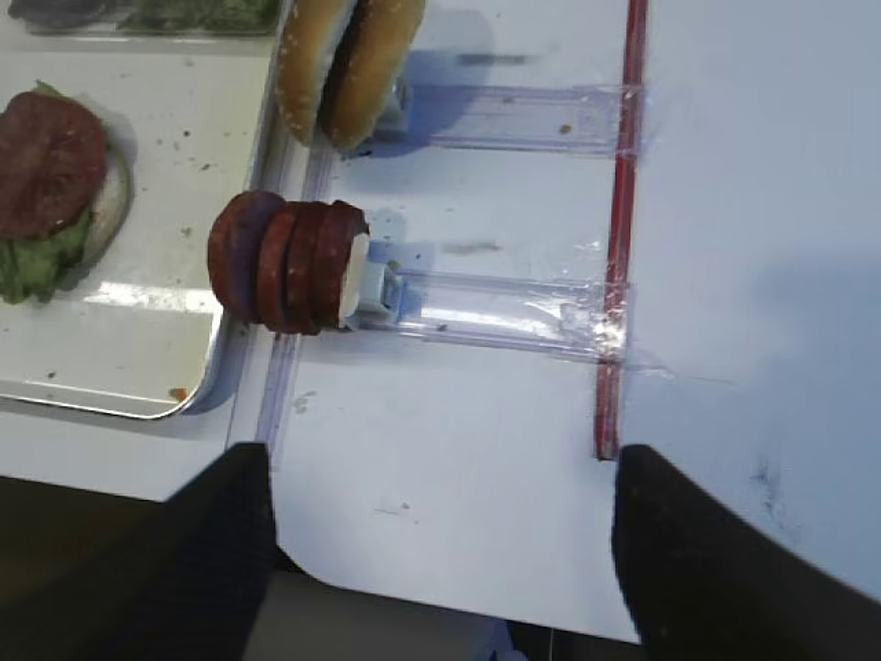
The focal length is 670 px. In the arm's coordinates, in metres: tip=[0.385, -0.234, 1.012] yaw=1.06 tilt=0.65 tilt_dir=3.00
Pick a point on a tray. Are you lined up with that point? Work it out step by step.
Tray: pixel (124, 344)
Where the gripper would land if lowered vertically: (556, 476)
Offset right in the image ≈ -0.229 m
Offset up in the image ≈ 0.067 m
Image right, in the arm's axes = (cos(yaw), sin(yaw)) = (cos(1.06), sin(1.06)) = (0.489, 0.872)
Image up, in the arm's axes = (-sin(yaw), cos(yaw)) = (-0.872, 0.489)
Move = offset right × image right + offset up × image up = -0.229 × (0.489, 0.872) + 0.067 × (-0.872, 0.489) = (-0.170, -0.167) m
New position = tip + move = (0.385, -0.234) + (-0.170, -0.167) = (0.215, -0.401) m
Distance to move = √((-0.170)² + (-0.167)²) = 0.238 m
Lined up (within 0.02 m)? 0.238 ≥ 0.02, so no
